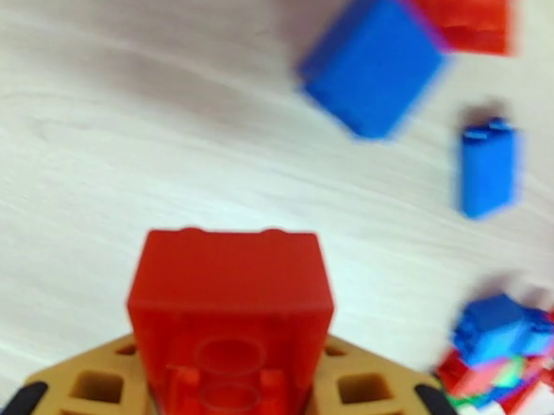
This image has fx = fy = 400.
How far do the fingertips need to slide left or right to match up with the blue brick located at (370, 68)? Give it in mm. 41 millimetres right
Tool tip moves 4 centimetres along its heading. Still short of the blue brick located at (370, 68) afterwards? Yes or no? yes
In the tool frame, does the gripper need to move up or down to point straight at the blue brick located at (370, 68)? up
